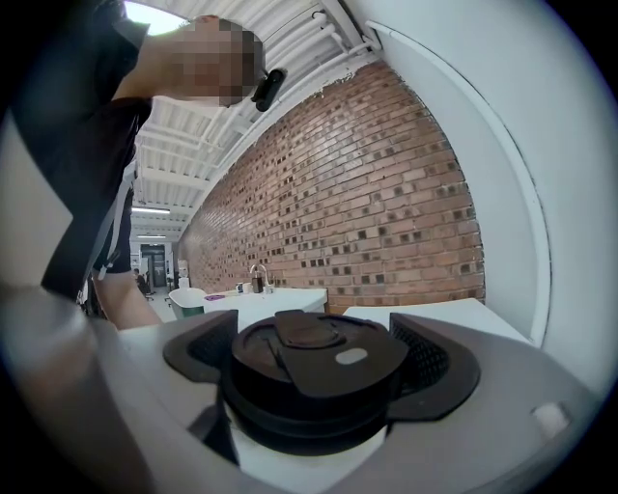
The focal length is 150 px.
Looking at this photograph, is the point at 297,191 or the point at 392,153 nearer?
the point at 392,153

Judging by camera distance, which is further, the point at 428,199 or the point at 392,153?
the point at 392,153

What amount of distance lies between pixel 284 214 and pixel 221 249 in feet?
4.374

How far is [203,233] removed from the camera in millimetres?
2494

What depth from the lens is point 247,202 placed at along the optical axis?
1.454 metres

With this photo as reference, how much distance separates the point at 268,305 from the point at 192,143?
234.3 centimetres

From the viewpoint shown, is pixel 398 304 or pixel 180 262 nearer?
pixel 398 304

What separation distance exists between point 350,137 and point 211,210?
240.6 cm

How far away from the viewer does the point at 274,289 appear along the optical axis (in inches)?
44.08

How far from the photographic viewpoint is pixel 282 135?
1178 millimetres

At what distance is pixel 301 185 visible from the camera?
3.333 feet

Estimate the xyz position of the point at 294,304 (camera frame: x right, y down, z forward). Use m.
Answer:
(-0.093, 0.328, 0.737)

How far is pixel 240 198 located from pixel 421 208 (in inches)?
66.71

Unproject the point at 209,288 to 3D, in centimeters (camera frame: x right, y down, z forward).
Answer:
(-187.2, 82.2, 226.2)

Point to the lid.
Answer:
[310, 348]

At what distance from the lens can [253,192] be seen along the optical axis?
1393 mm

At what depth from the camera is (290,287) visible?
1062 mm

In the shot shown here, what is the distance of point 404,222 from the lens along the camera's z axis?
63.6 centimetres
